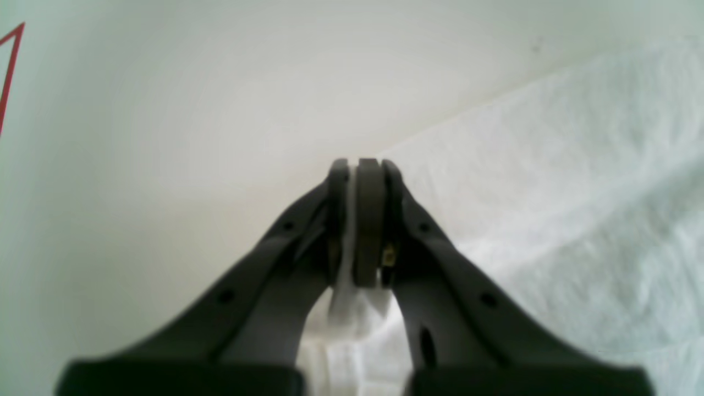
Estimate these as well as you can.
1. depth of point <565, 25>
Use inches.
7.4
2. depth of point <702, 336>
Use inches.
5.7
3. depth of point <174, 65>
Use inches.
8.8
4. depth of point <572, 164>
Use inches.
6.6
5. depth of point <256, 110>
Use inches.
8.2
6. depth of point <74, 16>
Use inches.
9.6
